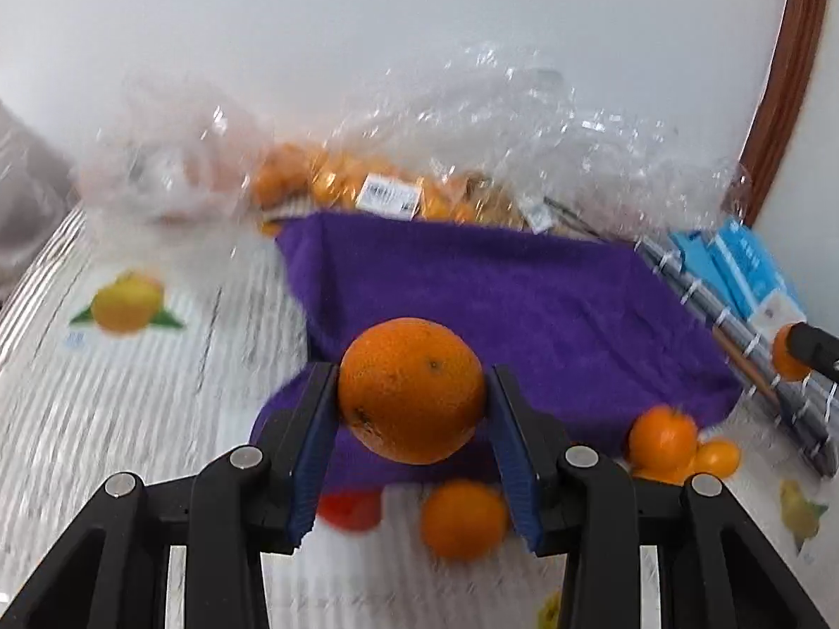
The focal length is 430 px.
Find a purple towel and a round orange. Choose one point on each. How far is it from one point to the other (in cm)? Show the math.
Purple towel: pixel (593, 334), depth ≈ 33.3 cm
Round orange: pixel (409, 381), depth ≈ 10.4 cm
Difference across the image ≈ 15.3 cm
Depth difference = 33.3 - 10.4 = 22.9 cm
Distance = √(difference across the image² + depth difference²) = √(15.3² + 22.9²) = 27.5 cm
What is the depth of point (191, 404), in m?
0.213
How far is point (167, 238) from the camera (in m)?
0.320
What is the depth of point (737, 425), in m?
0.274
